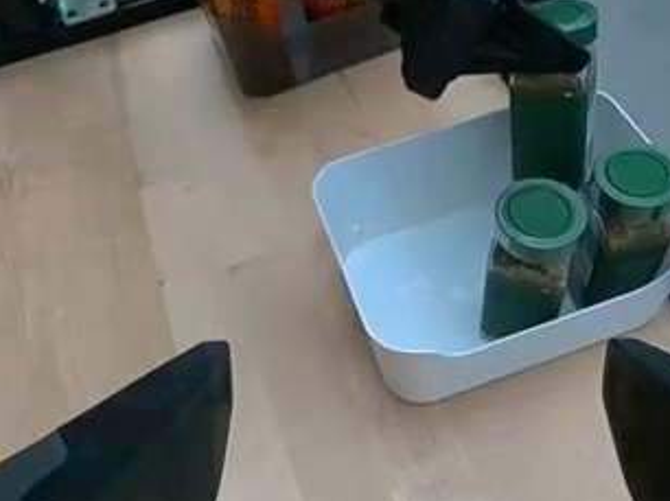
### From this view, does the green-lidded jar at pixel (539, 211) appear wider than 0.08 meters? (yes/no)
No

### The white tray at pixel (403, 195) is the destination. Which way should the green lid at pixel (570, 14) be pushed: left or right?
Left

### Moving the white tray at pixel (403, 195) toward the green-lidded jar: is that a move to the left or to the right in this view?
Right

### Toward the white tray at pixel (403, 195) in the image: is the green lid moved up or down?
Down

